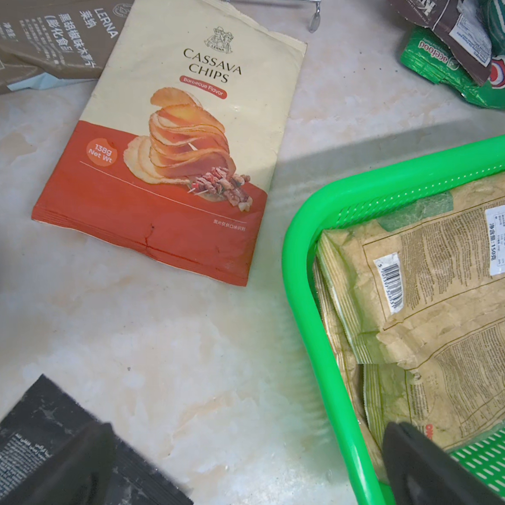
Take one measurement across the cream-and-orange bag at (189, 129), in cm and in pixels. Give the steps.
Real size ≈ 18.8 cm
Edges: (91, 97), (276, 158)
Apparent size = √((276 - 91)² + (158 - 97)²) = 195 px
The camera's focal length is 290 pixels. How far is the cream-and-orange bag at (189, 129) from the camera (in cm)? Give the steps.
Depth = focal length · real size / apparent size = 290 · 18.8 / 195 = 28.0 cm
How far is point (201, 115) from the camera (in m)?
0.292
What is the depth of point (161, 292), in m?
0.265
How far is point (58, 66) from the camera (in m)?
0.276
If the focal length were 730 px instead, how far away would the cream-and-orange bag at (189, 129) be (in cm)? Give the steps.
Depth = focal length · real size / apparent size = 730 · 18.8 / 195 = 70.4 cm
